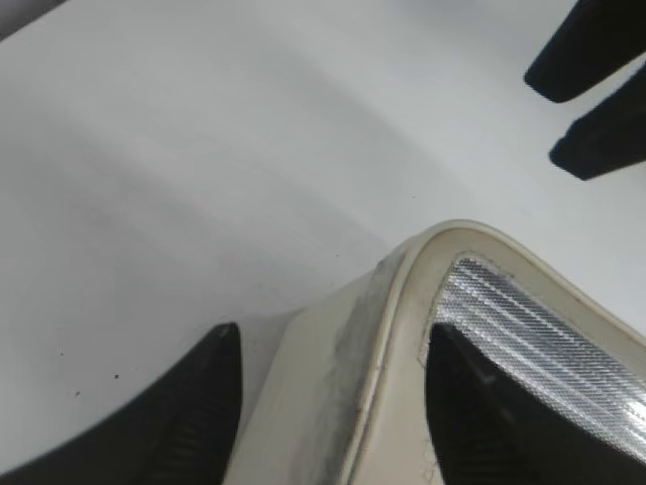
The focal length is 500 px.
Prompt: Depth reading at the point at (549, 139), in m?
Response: Around 0.421 m.

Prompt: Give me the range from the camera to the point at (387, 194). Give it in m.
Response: 0.359 m from the camera.

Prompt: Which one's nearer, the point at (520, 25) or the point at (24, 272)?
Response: I'd say the point at (24, 272).

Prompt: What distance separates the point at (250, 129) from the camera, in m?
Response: That's 0.347 m.

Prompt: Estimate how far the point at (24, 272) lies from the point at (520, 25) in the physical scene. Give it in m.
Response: Straight line: 0.444 m.

